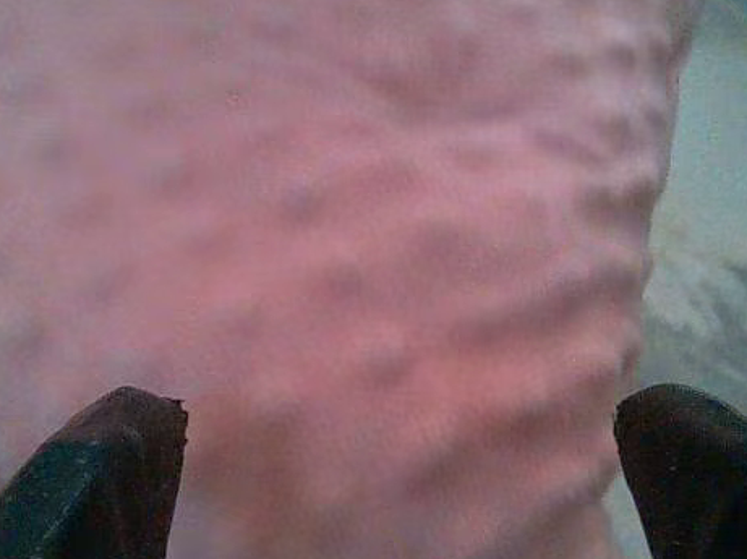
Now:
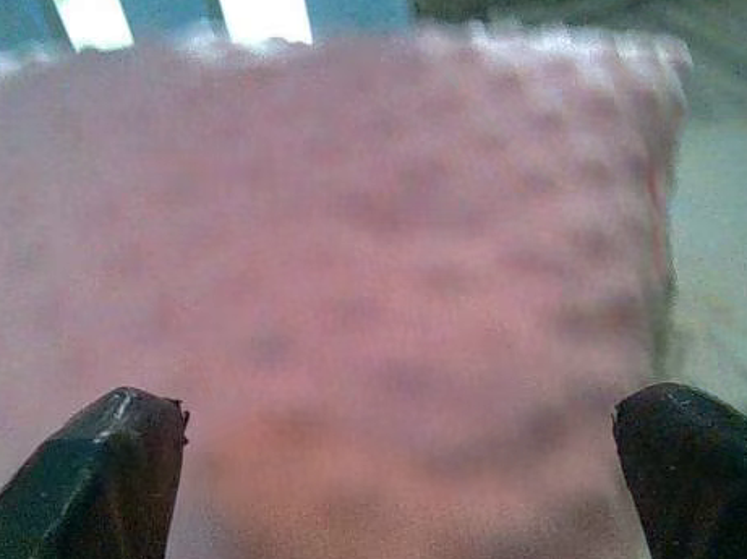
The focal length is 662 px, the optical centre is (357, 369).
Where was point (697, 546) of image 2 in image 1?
on the gripper
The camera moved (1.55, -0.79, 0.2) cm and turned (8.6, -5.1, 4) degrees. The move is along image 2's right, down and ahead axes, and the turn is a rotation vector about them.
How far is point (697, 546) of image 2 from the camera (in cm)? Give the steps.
Same point in image 1: it moves with the camera, so can't triangulate
Depth ≈ 8.2 cm
